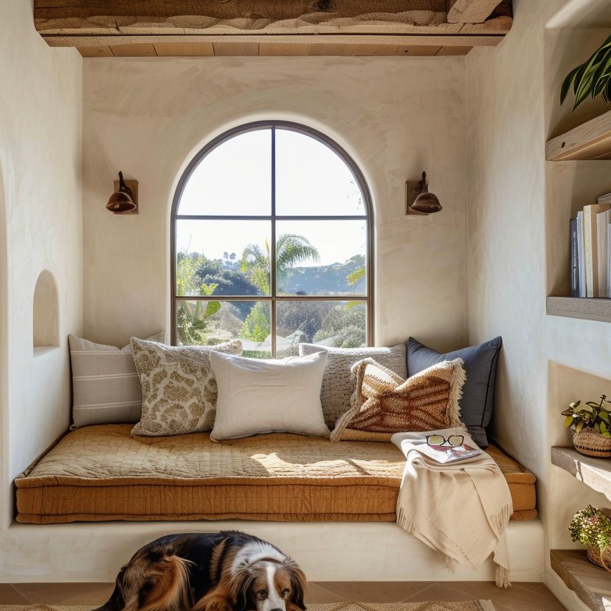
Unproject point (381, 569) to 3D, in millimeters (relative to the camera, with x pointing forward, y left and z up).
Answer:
(2643, -318, -1112)

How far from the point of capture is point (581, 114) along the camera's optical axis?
2.52 meters

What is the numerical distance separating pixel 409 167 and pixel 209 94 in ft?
4.14

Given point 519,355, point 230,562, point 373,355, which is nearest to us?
point 230,562

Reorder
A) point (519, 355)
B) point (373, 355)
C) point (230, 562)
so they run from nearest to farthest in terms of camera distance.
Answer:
point (230, 562) < point (519, 355) < point (373, 355)

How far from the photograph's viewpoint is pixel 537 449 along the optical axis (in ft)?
8.80

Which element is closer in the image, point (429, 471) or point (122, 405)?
point (429, 471)

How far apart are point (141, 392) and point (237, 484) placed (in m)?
0.97

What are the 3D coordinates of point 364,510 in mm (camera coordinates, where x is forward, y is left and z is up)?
(2635, -246, -862)

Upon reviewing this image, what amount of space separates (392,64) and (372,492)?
2439 mm

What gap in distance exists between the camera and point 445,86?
3663 mm

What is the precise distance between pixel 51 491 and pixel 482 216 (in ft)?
8.32

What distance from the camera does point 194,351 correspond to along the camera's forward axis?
3.31 meters

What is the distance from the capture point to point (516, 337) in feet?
9.62

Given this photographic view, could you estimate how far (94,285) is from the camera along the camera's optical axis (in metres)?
3.62

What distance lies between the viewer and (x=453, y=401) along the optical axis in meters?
3.02

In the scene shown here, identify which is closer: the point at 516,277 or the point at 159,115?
the point at 516,277

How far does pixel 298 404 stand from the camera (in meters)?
3.17

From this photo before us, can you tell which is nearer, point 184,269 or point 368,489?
point 368,489

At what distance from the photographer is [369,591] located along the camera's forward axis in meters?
2.56

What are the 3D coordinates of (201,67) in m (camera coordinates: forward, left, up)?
(3.60, 0.62, 1.40)

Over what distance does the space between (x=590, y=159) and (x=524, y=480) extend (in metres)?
1.35

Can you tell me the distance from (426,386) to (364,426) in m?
0.37
